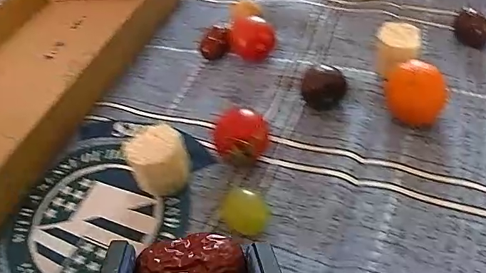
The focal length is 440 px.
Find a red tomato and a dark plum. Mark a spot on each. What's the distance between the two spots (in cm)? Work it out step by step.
Red tomato: pixel (241, 135), depth ≈ 23.3 cm
Dark plum: pixel (323, 85), depth ≈ 24.7 cm
Offset across the image ≈ 5.9 cm
Depth offset = 24.7 − 23.3 = 1.4 cm
Distance = √(offset across the image² + depth offset²) = √(5.9² + 1.4²) = 6.1 cm
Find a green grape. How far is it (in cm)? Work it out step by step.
Pixel: (245, 210)
Opposite edges: (223, 201), (267, 223)
Apparent size = √((267 − 223)² + (223 − 201)²) = 49 px
True size ≈ 2.5 cm
Depth = focal length × true size / apparent size = 440 × 2.5 / 49 = 22.4 cm
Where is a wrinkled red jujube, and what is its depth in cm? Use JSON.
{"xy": [190, 272], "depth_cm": 11.4}
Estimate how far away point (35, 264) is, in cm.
24.1
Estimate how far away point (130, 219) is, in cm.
24.7
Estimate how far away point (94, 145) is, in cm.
29.5
